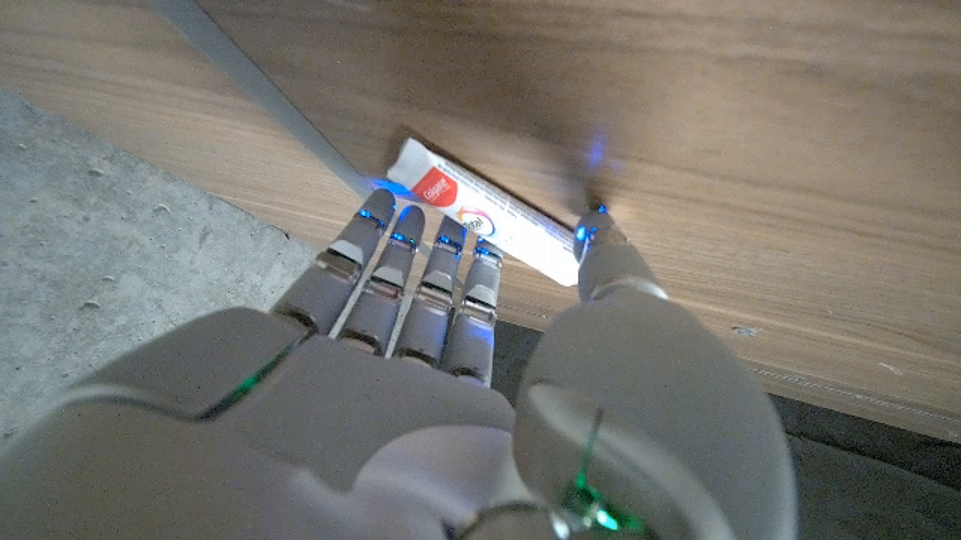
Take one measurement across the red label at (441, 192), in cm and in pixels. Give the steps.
True size ≈ 1.5 cm
Endpoints: (423, 179), (453, 201)
Size in pixels = sqrt((453 - 423)^2 + (201 - 179)^2) = 37 px
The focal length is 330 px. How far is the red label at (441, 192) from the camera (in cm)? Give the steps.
Distance = focal length * true size / size in pixels = 330 * 1.5 / 37 = 13.4 cm
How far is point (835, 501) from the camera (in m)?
0.669
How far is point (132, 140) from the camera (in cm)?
23.1
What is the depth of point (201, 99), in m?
0.148
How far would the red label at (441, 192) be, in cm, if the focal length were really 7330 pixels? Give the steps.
Distance = focal length * true size / size in pixels = 7330 * 1.5 / 37 = 297.2 cm
